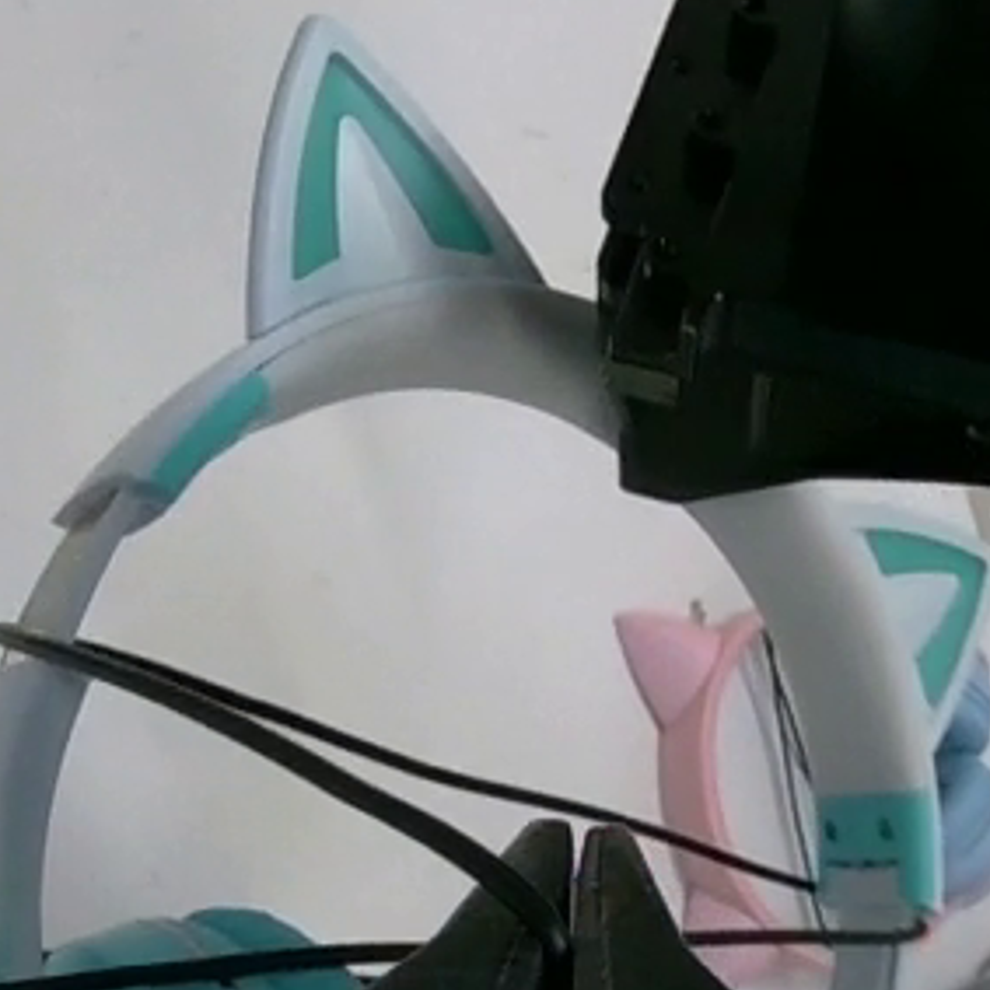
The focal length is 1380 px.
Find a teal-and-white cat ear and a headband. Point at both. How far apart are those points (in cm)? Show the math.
Teal-and-white cat ear: pixel (369, 204), depth ~ 20.2 cm
Headband: pixel (393, 281), depth ~ 20.4 cm
Offset in the image plane ~ 1.1 cm
Depth offset = 20.4 - 20.2 = 0.2 cm
Total distance = sqrt(offset in the image plane**2 + depth offset**2) = sqrt(1.1**2 + 0.2**2) = 1.1 cm
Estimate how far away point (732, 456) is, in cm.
23.4
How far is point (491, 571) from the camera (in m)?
0.548
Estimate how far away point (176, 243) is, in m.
0.470
